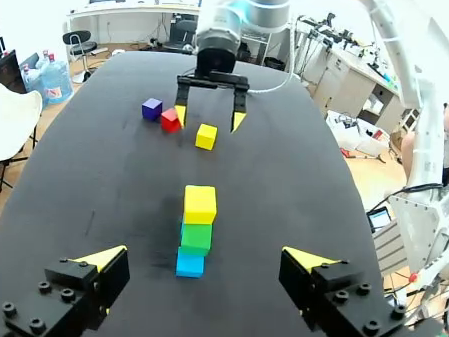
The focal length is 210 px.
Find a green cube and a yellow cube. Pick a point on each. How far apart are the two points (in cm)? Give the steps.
Green cube: at (197, 234), depth ≈ 21.6 cm
Yellow cube: at (199, 196), depth ≈ 21.3 cm
Gap across the image ≈ 4.1 cm
Depth gap = 21.6 − 21.3 = 0.3 cm
Distance = √(gap across the image² + depth gap²) = √(4.1² + 0.3²) = 4.1 cm
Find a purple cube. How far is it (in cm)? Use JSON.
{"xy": [152, 106], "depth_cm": 38.9}
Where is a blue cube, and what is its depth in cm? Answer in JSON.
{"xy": [190, 266], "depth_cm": 22.1}
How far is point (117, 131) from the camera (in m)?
0.379
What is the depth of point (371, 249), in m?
0.287
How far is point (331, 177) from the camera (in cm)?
38.5
